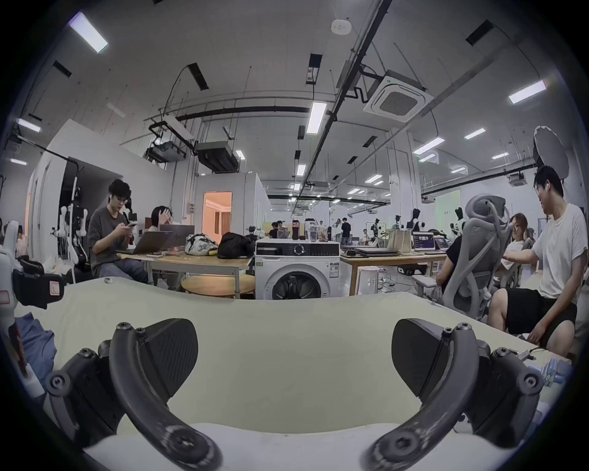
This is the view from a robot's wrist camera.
<question>What distance is there between pixel (278, 364) and pixel (259, 365) (m)?</question>
<answer>0.05 m</answer>
<question>Depth estimate for pixel (437, 221), please. I need it in m.</question>
<answer>3.93 m</answer>
<question>Measured from the camera, is pixel (384, 303) farther than pixel (278, 364)? Write 1 for yes and 0 for no.</question>
<answer>1</answer>
<question>Give me the depth of pixel (322, 192). I need it in m.</question>
<answer>8.61 m</answer>
<question>Camera-to-pixel (259, 365) range (m)?</question>
<answer>0.35 m</answer>
<question>closer to camera: pixel (398, 184) or pixel (312, 129)?</question>
<answer>pixel (312, 129)</answer>
